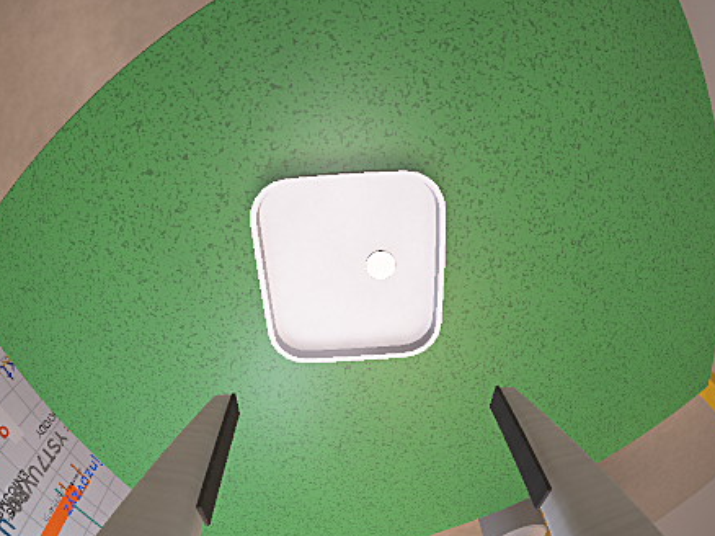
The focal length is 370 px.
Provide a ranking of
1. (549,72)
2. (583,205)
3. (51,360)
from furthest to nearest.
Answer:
(51,360) > (583,205) > (549,72)

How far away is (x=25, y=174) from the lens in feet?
0.65

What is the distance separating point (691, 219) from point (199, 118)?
1.337 ft

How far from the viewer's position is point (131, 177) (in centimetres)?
21.0

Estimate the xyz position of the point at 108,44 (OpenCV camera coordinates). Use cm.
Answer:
(-81.5, -78.6, 89.4)

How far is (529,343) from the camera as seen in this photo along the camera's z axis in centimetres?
27.3

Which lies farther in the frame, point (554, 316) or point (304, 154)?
point (554, 316)

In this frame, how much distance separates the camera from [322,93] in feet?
0.66

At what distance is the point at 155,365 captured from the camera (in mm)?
264

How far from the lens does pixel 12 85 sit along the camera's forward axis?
2.860 ft

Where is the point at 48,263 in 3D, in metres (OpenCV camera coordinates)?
(-0.250, -0.008, 0.226)

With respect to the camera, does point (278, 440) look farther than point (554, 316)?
Yes

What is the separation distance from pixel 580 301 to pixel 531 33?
202 millimetres

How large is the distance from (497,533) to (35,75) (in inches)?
72.47

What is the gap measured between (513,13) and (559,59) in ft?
0.14

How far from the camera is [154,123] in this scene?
0.654ft

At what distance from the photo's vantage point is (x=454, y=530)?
1.92 meters
